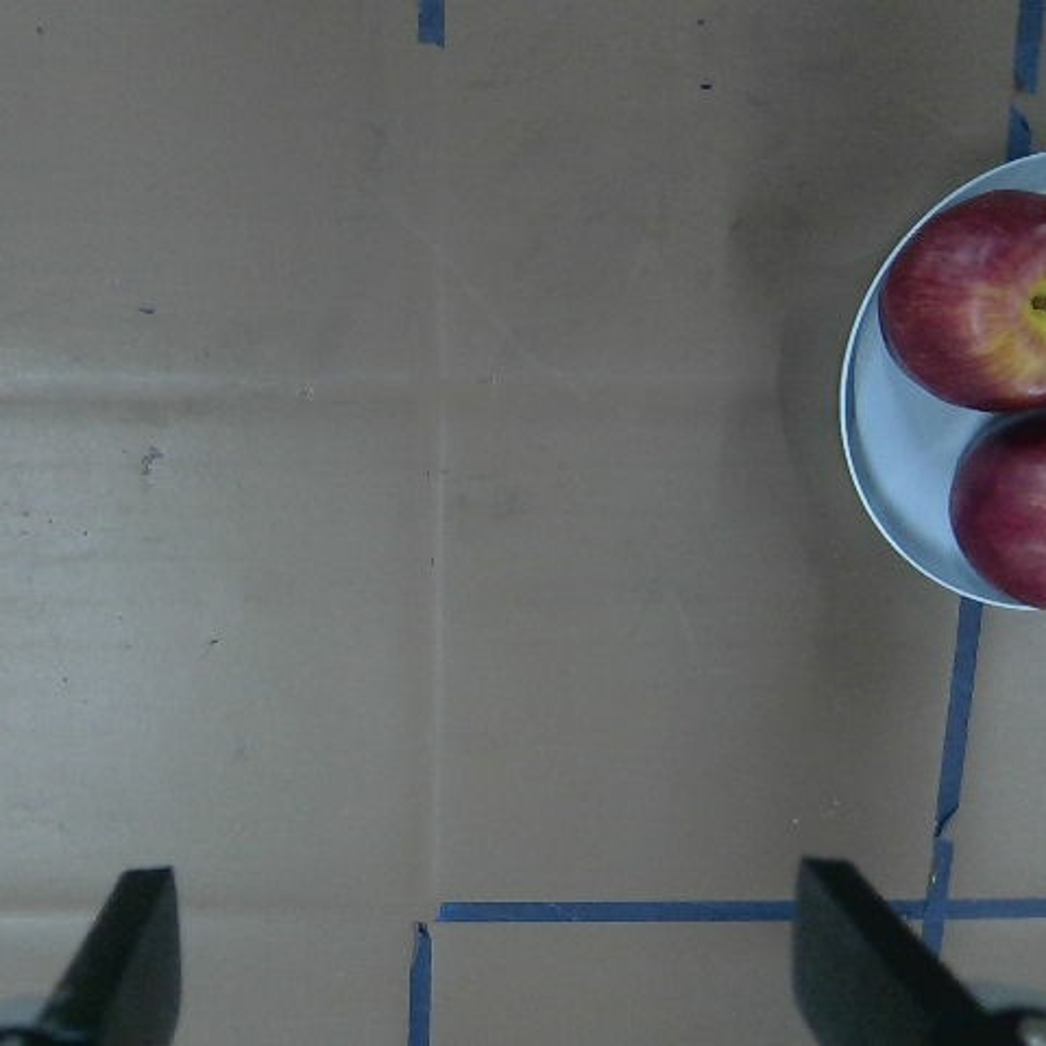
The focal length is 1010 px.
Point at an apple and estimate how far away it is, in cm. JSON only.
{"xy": [990, 295], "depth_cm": 34.3}
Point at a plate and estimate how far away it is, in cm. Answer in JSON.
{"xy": [907, 436], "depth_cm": 41.2}
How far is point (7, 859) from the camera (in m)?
0.451
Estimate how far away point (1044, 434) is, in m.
0.375
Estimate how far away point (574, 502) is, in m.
0.424
